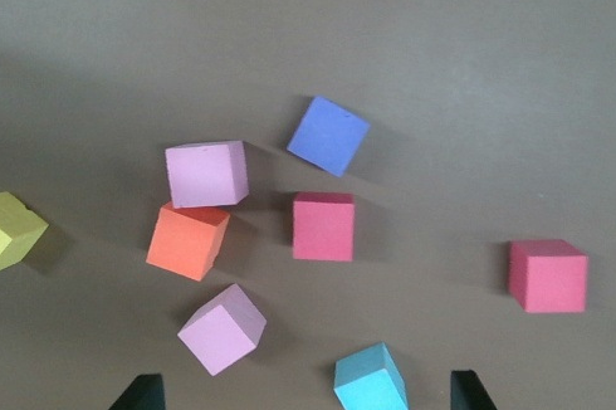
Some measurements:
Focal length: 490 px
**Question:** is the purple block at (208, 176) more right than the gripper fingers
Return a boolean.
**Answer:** false

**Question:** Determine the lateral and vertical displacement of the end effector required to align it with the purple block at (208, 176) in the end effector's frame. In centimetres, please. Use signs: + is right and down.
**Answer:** [-11.6, -4.7]

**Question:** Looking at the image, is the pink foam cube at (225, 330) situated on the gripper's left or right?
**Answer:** left

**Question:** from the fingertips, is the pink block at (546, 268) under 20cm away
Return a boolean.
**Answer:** false

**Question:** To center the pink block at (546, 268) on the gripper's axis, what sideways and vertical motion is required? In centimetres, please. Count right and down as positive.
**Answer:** [21.8, 4.5]

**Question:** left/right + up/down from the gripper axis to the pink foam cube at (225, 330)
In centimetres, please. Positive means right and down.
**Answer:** [-10.5, 11.2]

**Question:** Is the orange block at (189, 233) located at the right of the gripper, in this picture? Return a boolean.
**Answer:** false

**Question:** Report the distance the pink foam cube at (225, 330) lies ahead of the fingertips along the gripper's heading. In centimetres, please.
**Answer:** 32.7

